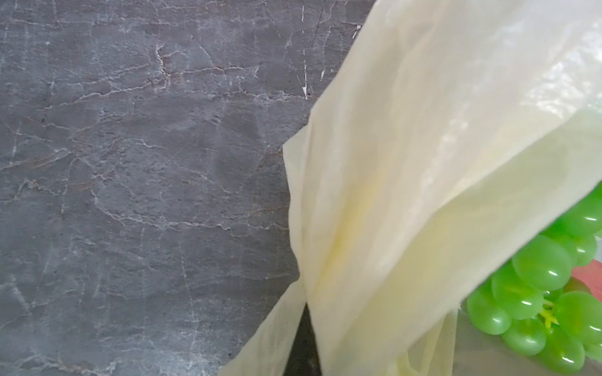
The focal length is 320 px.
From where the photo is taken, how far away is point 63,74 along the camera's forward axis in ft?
0.508

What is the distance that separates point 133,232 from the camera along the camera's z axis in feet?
0.495

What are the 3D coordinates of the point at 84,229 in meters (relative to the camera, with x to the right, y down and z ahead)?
(-0.093, 0.015, 0.150)

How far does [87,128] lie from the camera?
0.153 meters

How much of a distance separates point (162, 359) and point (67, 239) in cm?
6.2

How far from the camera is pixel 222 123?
0.156 metres

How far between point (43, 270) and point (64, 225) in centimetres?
1.8

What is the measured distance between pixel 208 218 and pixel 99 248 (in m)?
0.046

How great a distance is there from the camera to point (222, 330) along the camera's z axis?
14.9 cm

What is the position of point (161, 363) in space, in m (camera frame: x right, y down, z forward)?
(-0.056, 0.066, 0.148)

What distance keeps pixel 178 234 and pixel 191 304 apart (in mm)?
28

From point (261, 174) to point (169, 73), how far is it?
0.214 ft

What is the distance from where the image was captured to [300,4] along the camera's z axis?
0.163m

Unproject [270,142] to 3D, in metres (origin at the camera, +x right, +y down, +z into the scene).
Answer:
(-0.014, -0.022, 0.156)

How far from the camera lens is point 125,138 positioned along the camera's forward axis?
15.4 cm

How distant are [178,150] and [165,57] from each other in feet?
0.147

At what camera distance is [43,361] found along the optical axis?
0.146m

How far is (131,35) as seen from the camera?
158mm
